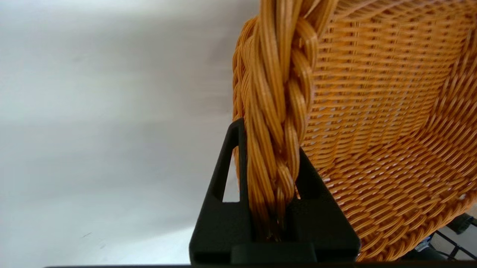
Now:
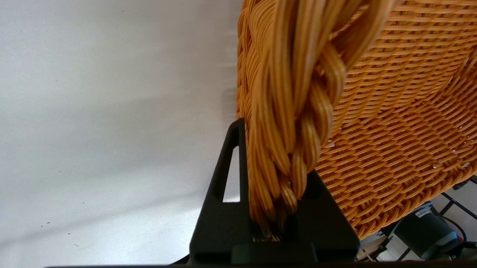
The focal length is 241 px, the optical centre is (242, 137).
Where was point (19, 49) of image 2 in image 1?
[100, 93]
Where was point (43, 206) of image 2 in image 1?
[84, 222]
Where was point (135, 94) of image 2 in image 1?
[172, 127]
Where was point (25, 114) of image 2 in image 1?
[91, 140]
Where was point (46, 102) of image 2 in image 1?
[108, 131]
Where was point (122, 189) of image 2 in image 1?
[150, 209]
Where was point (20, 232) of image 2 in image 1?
[61, 246]
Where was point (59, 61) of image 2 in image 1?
[123, 102]
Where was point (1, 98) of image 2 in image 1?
[79, 128]
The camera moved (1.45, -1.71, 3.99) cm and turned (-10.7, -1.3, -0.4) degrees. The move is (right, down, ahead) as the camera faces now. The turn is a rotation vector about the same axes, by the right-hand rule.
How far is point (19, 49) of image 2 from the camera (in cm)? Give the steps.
Match in image 1: (100, 93)
Lens distortion: small
With the camera's turn undone = (100, 93) rotated by (10.7, 1.3, 0.4) degrees = (100, 44)
Parallax in x = 100 - 19 = 81 px
Pixels from centre = 100 - 242 = -142 px
Depth = (focal length · move right - pixels from centre · move ahead) / parallax = (241 · 1.45 - (-142) · 3.99) / 81 = (349.45 - (-566.58)) / 81 = 916.03 / 81 = 11.3 cm
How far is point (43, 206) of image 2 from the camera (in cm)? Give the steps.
Match in image 1: (84, 222)
Lens distortion: small
With the camera's turn undone = (84, 222) rotated by (10.7, 1.3, 0.4) degrees = (98, 172)
Parallax in x = 98 - 43 = 55 px
Pixels from centre = 98 - 242 = -144 px
Depth = (focal length · move right - pixels from centre · move ahead) / parallax = (241 · 1.45 - (-144) · 3.99) / 55 = (349.45 - (-574.56)) / 55 = 924.01 / 55 = 16.8 cm
